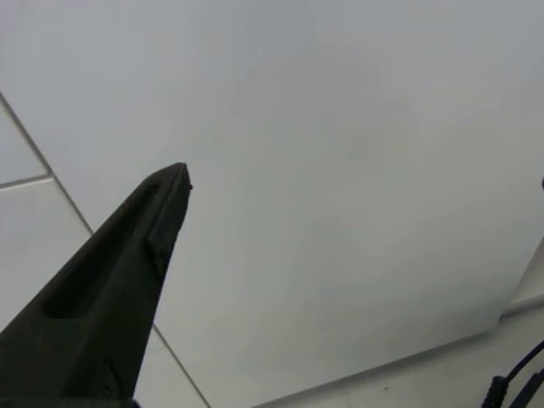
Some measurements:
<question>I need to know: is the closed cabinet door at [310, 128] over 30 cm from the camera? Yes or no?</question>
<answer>No</answer>
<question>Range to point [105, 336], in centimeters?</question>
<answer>8.6 cm</answer>
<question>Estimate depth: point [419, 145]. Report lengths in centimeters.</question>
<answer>28.2 cm</answer>
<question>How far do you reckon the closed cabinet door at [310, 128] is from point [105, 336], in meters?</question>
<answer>0.184 m</answer>
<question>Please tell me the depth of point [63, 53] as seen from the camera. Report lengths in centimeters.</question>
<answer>19.4 cm</answer>
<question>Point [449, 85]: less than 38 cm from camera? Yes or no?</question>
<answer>Yes</answer>
